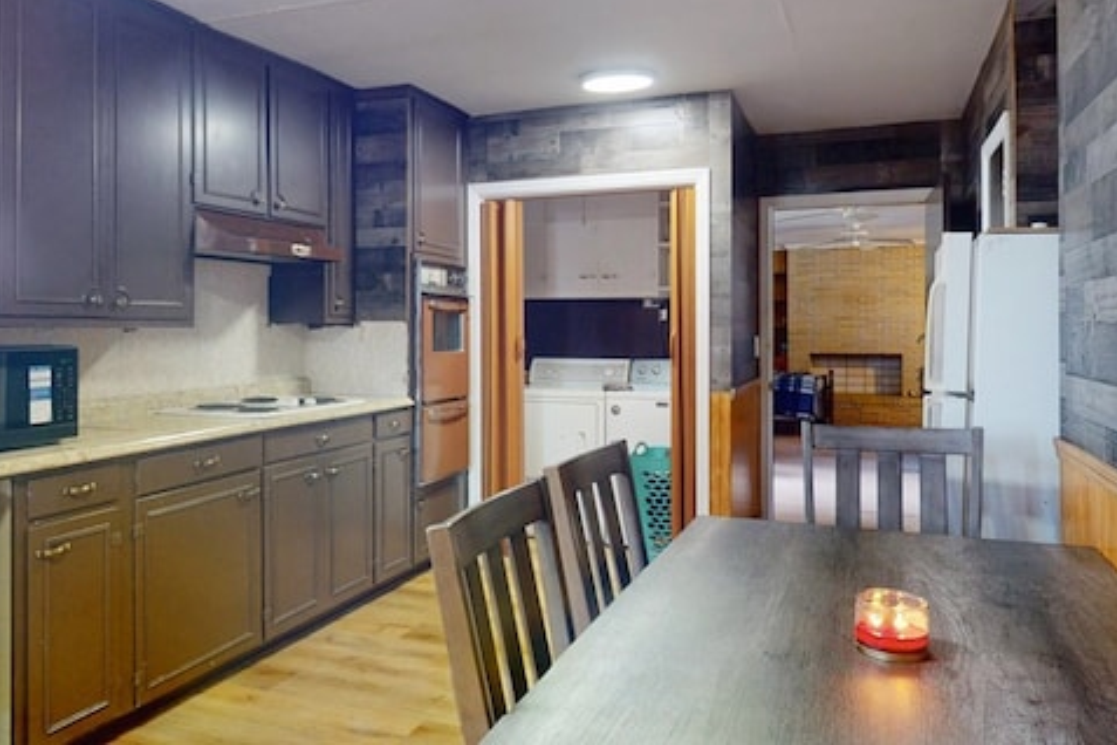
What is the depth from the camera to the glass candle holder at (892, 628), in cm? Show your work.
Edges: (852, 624), (931, 624)
True size across the line of sight ≈ 10.9 cm
Size in pixels = 931 − 852 = 79 px
Focal length ≈ 920 px
Depth = focal length × true size ÷ size in pixels = 920 × 10.9 ÷ 79 = 126.9 cm
